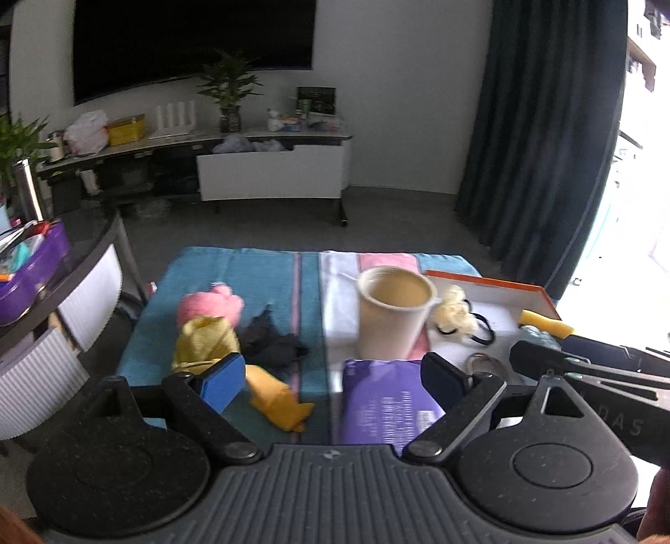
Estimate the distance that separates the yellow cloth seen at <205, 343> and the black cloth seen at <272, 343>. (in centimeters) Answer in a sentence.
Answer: The distance is about 7.5 cm.
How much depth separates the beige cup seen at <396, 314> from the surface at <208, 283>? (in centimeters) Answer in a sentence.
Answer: I'd say 17.4 cm.
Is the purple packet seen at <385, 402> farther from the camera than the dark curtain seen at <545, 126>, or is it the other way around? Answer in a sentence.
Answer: My answer is the dark curtain.
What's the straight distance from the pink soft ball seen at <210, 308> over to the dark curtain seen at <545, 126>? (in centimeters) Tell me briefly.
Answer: About 123.1 cm.
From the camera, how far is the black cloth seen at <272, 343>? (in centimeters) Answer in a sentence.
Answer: Its depth is about 33.8 cm.
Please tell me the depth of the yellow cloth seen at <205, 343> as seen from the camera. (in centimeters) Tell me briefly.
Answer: Around 32.1 cm.
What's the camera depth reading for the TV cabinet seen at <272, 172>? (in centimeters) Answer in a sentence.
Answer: That's 113.2 cm.
